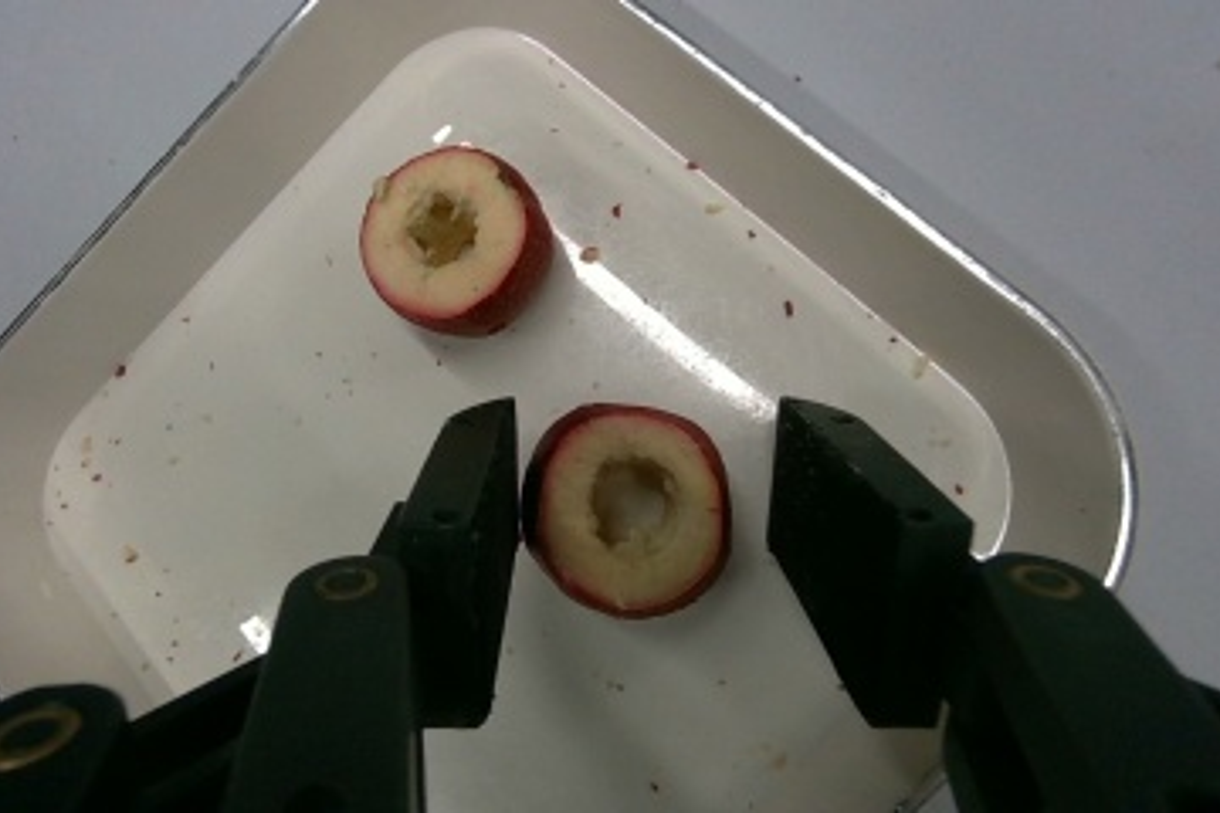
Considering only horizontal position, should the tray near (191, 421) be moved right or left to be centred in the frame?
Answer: Right
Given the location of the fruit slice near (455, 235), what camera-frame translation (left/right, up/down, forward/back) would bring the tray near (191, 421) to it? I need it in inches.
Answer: Right: 2.1 inches, up: 1.2 inches and back: 0.8 inches
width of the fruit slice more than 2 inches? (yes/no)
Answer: No
